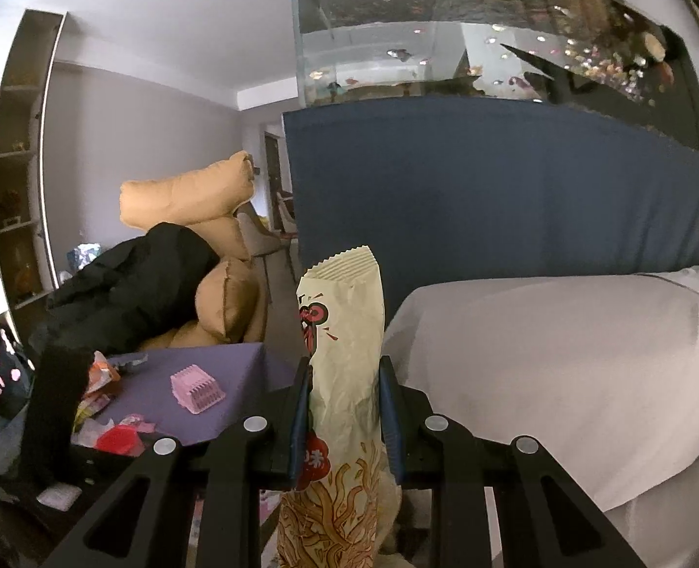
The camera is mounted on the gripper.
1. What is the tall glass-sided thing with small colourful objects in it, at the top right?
A fish tank
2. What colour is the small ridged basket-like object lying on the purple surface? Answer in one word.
Pink
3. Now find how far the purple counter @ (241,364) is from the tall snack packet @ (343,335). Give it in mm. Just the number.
422
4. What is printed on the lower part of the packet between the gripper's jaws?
Wavy noodle-like strands
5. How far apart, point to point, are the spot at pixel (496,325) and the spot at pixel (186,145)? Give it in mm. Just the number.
3818
